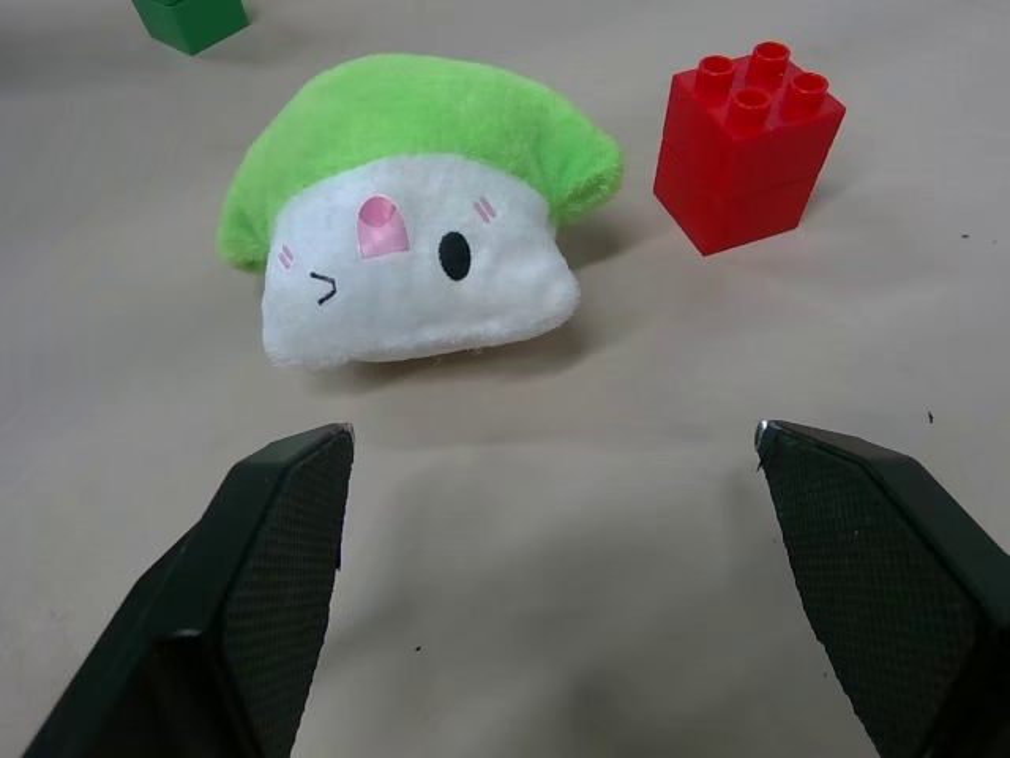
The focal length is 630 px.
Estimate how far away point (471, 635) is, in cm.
11.1
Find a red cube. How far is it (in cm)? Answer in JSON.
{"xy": [747, 142], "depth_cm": 15.1}
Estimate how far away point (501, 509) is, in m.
0.127
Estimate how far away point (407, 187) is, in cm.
13.0
